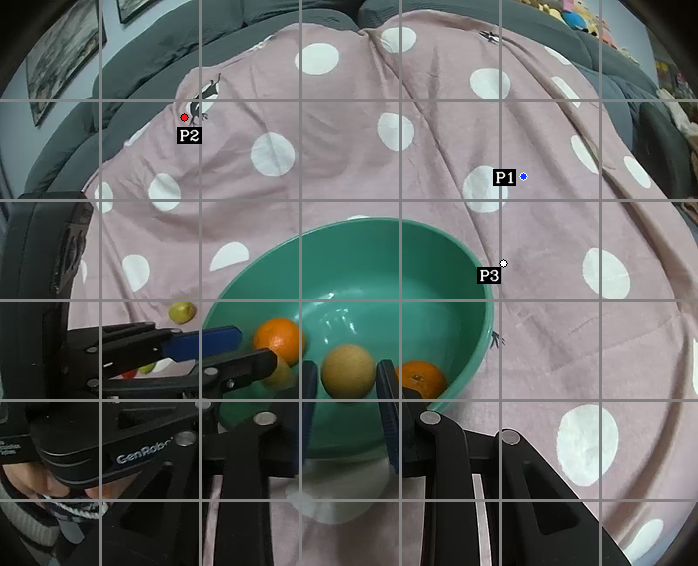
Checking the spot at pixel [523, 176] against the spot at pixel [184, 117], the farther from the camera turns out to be the spot at pixel [184, 117].
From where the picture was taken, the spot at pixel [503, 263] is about 278mm away.
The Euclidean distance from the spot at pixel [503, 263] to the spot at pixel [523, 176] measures 131mm.
